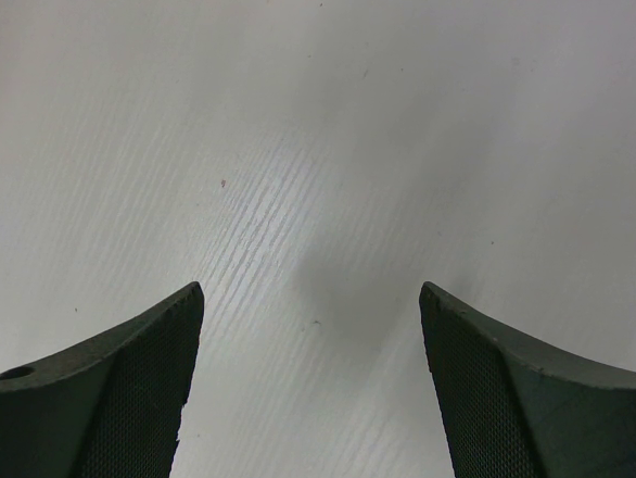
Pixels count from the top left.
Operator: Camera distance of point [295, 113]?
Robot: About 0.205 m from the camera.
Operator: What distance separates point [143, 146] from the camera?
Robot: 0.220 m or so.
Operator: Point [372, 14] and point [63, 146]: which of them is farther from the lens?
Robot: Point [63, 146] is the more distant one.
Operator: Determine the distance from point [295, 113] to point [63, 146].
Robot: Around 0.131 m.
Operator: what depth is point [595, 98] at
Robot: Looks like 0.182 m.
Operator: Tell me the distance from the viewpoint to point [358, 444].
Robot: 0.205 m or so.
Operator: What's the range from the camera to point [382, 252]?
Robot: Looks like 0.200 m.
